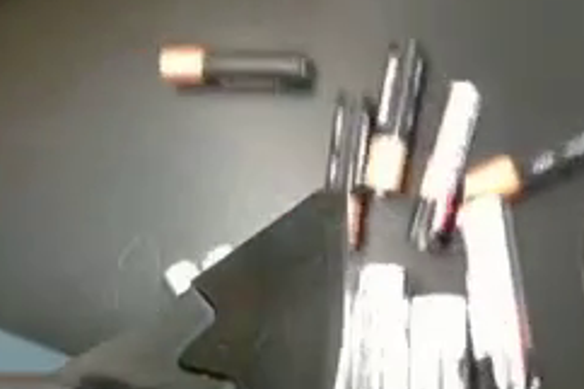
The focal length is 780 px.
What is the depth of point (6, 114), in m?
0.244
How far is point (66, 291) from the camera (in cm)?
22.1
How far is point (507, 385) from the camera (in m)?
0.190
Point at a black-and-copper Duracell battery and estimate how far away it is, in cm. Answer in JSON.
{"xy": [191, 66], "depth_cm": 22.9}
